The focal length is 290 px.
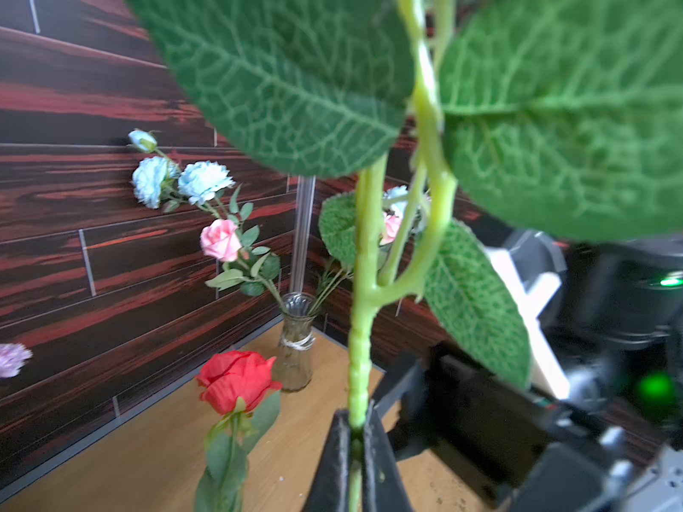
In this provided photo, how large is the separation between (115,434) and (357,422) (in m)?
0.687

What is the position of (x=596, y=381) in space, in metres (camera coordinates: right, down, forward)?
(0.145, 0.067, 0.157)

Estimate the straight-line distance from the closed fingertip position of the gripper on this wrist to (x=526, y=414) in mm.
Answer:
97

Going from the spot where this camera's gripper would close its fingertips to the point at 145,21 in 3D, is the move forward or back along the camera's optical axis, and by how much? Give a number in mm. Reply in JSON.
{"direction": "back", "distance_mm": 47}

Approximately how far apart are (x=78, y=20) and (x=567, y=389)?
23.16 inches

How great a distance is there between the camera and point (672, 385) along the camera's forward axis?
15.2cm

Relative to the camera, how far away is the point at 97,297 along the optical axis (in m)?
0.482

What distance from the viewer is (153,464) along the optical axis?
0.515 meters

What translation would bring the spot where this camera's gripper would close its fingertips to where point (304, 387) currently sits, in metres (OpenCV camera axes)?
(-0.094, 0.253, 0.613)

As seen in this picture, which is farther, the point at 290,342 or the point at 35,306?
the point at 290,342

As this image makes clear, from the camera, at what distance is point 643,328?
0.492ft

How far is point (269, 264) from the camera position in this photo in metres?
0.525

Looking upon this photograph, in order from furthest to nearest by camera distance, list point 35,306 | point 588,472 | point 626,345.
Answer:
point 35,306 > point 626,345 > point 588,472

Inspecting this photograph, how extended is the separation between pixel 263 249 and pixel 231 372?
0.283m

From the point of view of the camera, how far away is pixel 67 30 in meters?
0.356

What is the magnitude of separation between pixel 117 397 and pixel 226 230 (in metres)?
0.420

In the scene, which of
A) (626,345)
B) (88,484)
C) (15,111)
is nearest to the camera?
(626,345)

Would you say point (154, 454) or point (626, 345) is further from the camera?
point (154, 454)

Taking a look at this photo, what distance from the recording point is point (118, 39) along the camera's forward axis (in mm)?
399

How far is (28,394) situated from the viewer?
17.54 inches

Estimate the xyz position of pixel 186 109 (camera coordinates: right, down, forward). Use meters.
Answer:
(-0.267, -0.237, 0.509)

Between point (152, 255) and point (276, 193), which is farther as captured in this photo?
point (276, 193)

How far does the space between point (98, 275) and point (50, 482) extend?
1.050ft

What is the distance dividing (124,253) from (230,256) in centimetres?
20.8

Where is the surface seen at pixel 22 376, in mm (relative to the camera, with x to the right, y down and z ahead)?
(-466, 165, 432)

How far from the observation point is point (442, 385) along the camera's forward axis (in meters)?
0.171

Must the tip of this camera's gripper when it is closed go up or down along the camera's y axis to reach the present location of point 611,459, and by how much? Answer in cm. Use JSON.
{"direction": "down", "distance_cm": 2.7}
